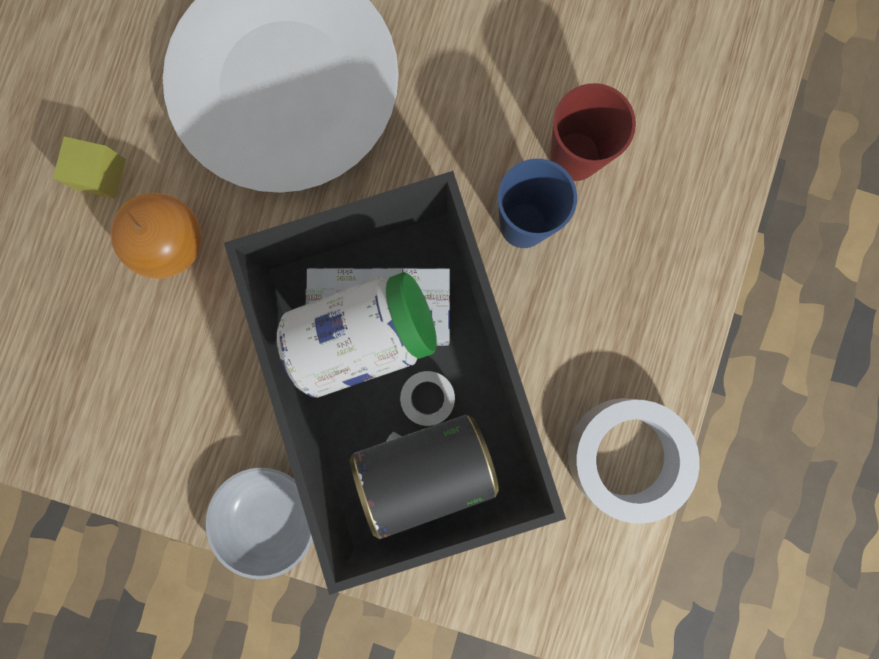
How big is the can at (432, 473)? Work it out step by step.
Physical size ~ 10.8 cm
Edge pixels: (360, 498), (489, 454)
Apparent size = sqrt((489 - 360)**2 + (498 - 454)**2) = 136 px
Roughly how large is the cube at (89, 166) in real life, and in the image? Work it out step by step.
Physical size ~ 4.7 cm
Edge pixels: (83, 191), (95, 143)
Apparent size = sqrt((95 - 83)**2 + (191 - 143)**2) = 49 px
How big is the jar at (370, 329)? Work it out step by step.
Physical size ~ 12.4 cm
Edge pixels: (281, 360), (429, 309)
Apparent size = sqrt((429 - 281)**2 + (360 - 309)**2) = 157 px
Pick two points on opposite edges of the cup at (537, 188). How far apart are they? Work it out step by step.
Physical size ~ 7.2 cm
Edge pixels: (537, 159), (537, 243)
Apparent size = 243 - 159 = 84 px
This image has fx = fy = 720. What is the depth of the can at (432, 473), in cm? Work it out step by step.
Depth = focal length * physical size / apparent size = 720 * 10.8 / 136 = 57.2 cm
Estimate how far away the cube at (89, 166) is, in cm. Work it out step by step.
Depth = focal length * physical size / apparent size = 720 * 4.7 / 49 = 69.1 cm
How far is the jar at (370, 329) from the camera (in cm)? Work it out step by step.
Depth = focal length * physical size / apparent size = 720 * 12.4 / 157 = 56.9 cm
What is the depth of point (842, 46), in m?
1.370
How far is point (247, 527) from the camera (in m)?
0.698
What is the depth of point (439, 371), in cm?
70.7
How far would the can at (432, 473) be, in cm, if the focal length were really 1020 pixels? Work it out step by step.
Depth = focal length * physical size / apparent size = 1020 * 10.8 / 136 = 81.0 cm
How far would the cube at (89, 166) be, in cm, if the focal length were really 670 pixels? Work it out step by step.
Depth = focal length * physical size / apparent size = 670 * 4.7 / 49 = 64.3 cm
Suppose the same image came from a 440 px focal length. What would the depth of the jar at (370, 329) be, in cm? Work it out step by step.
Depth = focal length * physical size / apparent size = 440 * 12.4 / 157 = 34.8 cm
